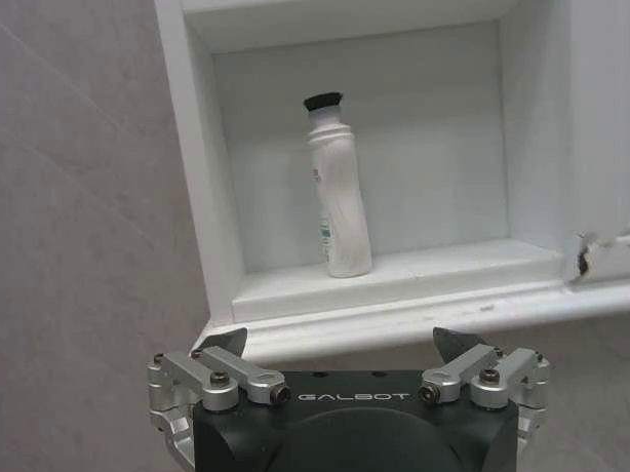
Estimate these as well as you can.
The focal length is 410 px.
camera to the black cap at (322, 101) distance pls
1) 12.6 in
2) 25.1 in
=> 1)
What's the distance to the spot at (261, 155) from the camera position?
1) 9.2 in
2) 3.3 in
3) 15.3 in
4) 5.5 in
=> 3)
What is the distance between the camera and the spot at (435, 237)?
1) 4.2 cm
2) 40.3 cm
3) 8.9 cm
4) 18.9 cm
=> 2)
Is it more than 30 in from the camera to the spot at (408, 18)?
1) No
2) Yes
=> 1)
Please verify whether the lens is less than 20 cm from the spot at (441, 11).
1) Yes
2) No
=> 2)
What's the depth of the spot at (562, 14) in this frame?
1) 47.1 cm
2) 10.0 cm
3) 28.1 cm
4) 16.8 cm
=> 3)
